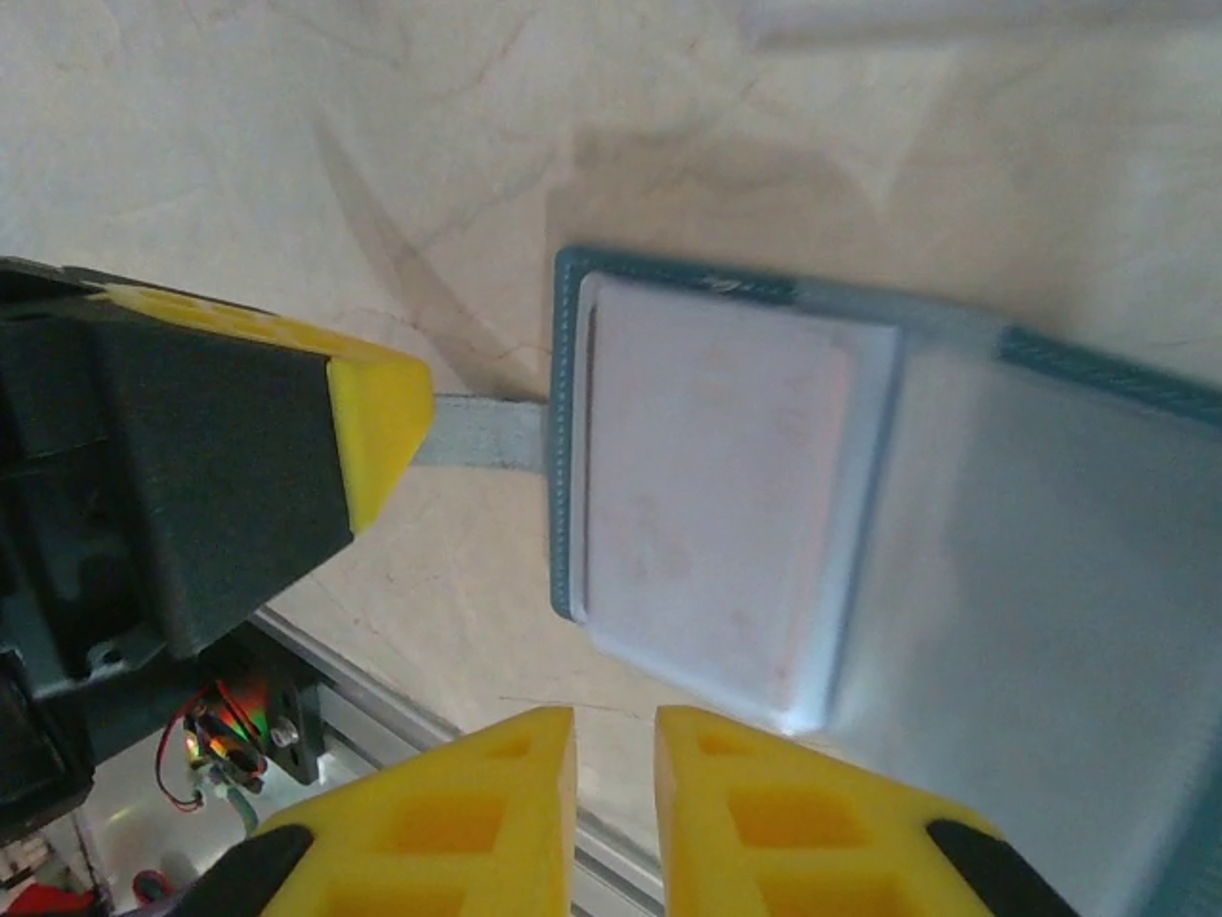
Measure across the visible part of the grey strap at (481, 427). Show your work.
Physical size ≈ 2.0 cm
Edges: (479, 466), (484, 397)
Size in the image = √((484 − 479)² + (466 − 397)²) = 69 px
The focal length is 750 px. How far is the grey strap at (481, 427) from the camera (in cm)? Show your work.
Depth = focal length × physical size / size in the image = 750 × 2.0 / 69 = 21.7 cm
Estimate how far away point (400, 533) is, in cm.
25.6
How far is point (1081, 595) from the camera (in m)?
0.14
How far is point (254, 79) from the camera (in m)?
0.22
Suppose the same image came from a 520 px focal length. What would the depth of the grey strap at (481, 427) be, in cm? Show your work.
Depth = focal length × physical size / size in the image = 520 × 2.0 / 69 = 15.1 cm
